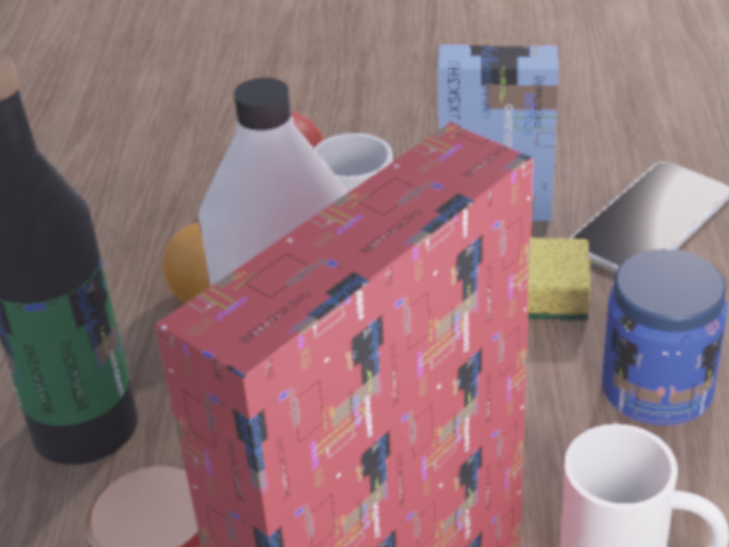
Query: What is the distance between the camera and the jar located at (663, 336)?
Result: 84.5 centimeters
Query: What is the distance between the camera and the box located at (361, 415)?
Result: 60.7 centimeters
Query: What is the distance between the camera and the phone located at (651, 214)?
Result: 108.4 centimeters
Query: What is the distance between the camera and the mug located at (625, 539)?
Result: 74.2 centimeters
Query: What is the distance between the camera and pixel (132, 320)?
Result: 102.7 centimeters
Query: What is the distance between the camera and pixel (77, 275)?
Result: 81.9 centimeters
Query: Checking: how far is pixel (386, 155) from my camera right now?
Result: 103.7 centimeters
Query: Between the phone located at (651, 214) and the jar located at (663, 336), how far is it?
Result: 26.1 centimeters
